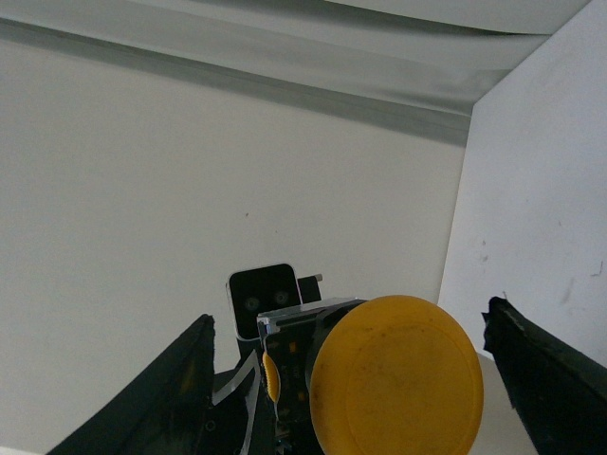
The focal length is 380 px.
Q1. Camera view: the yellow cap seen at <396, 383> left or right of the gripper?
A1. Right.

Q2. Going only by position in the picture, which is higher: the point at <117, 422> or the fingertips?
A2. The fingertips.

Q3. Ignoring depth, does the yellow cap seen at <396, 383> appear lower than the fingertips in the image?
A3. Yes.

